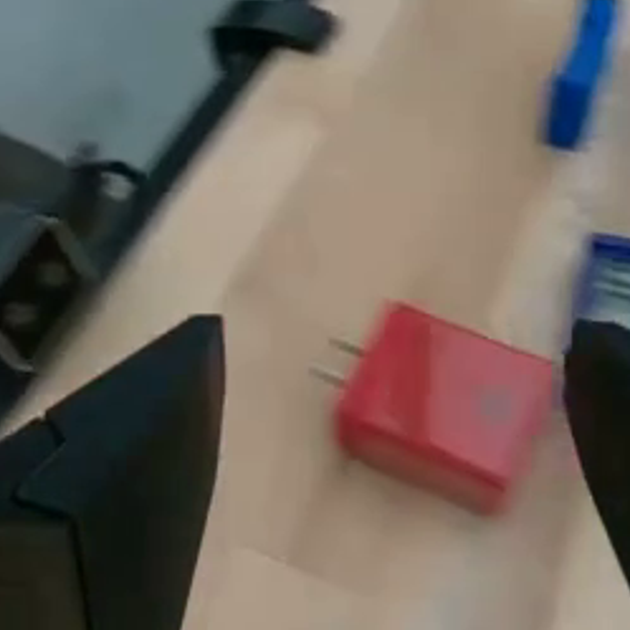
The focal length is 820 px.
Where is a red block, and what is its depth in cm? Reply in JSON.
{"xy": [446, 401], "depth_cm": 24.0}
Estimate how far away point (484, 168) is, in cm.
33.5
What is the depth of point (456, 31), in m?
0.394
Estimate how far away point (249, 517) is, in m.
0.251
